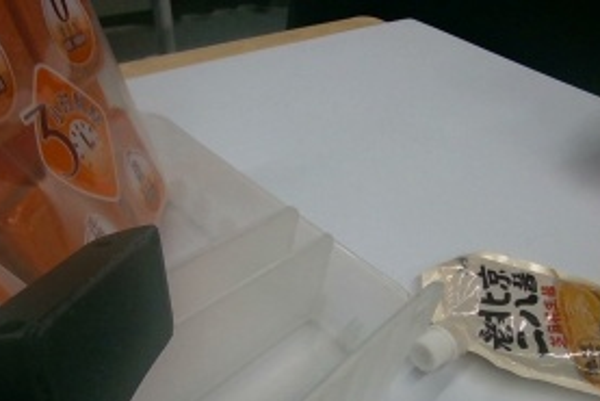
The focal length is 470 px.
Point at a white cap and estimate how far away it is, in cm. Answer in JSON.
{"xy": [436, 352], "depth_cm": 23.1}
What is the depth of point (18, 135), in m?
0.163
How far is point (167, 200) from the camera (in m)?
0.306
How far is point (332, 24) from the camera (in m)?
0.637
